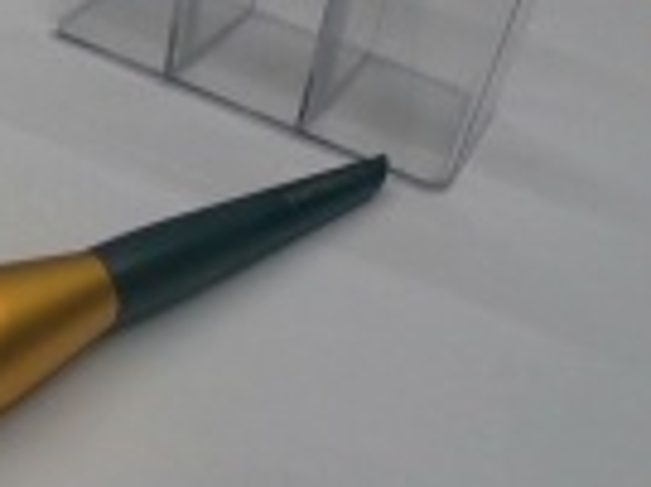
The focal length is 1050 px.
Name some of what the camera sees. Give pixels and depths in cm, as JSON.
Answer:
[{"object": "brush", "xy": [60, 306], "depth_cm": 19.6}]

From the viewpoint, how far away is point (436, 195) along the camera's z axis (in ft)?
0.935

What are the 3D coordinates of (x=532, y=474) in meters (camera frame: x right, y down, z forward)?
(0.040, 0.046, 0.218)

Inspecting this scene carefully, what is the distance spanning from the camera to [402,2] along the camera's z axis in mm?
256

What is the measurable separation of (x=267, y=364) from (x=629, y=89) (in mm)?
192

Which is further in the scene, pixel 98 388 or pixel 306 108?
pixel 306 108

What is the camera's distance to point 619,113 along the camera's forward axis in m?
0.343

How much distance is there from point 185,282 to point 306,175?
53mm

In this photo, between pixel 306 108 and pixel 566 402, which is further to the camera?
pixel 306 108

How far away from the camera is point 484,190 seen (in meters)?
0.292

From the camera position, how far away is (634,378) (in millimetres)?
247

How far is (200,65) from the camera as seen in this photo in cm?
29.1

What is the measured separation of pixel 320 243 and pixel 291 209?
0.042 feet

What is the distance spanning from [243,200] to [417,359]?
54 mm

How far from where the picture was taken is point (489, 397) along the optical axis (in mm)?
232

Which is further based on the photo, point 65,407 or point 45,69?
point 45,69

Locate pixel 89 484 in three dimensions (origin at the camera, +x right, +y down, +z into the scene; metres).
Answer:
(-0.043, 0.044, 0.189)

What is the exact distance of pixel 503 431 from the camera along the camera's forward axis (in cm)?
22.5
